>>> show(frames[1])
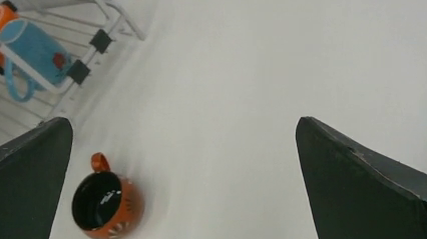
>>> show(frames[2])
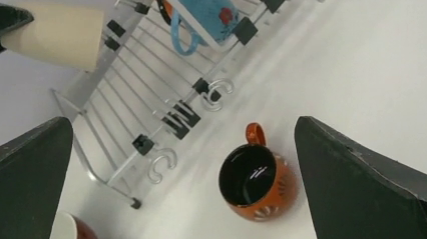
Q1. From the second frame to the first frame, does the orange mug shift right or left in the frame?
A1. Left.

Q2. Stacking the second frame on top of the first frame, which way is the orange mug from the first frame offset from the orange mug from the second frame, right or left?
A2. Left.

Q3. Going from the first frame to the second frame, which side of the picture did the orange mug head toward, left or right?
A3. Right.

